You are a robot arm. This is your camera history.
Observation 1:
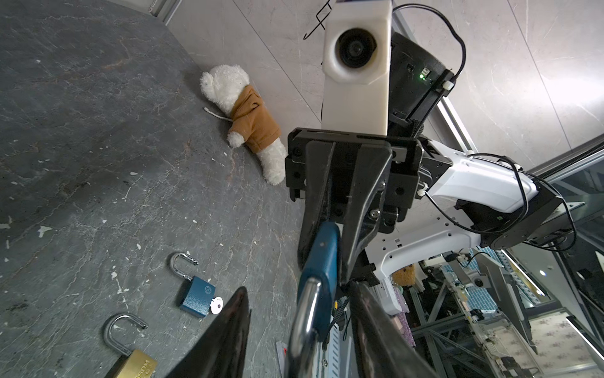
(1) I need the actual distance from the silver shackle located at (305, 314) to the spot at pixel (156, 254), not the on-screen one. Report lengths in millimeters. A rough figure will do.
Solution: about 277 mm
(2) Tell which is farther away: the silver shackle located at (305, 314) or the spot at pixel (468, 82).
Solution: the spot at pixel (468, 82)
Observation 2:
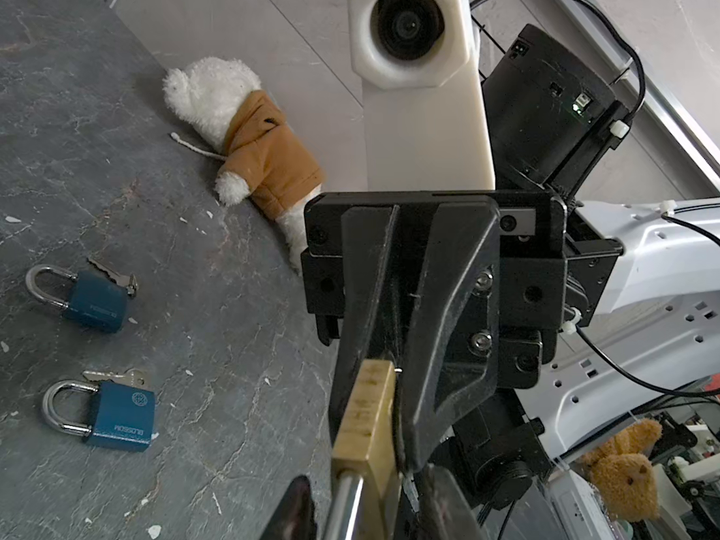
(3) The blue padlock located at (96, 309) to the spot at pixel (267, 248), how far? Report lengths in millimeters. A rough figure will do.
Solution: about 266 mm
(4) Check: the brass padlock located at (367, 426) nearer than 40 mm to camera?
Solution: nope
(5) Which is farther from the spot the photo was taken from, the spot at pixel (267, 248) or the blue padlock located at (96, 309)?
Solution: the spot at pixel (267, 248)
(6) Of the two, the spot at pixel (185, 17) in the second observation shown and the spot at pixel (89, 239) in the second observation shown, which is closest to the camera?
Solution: the spot at pixel (89, 239) in the second observation shown
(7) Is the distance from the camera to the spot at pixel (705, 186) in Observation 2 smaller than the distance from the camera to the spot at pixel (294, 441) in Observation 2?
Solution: nope
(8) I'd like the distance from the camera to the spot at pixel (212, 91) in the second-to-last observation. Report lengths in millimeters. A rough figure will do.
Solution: about 516 mm
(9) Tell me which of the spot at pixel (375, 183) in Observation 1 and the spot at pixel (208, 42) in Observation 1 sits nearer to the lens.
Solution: the spot at pixel (375, 183) in Observation 1
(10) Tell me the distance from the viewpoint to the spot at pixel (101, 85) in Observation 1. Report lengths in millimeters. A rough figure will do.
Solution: about 333 mm
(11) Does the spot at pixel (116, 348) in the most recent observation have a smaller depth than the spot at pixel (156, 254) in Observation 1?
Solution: nope
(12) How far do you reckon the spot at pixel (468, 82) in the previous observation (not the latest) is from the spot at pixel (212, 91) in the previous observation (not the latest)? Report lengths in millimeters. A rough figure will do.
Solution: about 664 mm
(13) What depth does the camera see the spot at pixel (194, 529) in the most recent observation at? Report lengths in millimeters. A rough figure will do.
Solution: about 280 mm
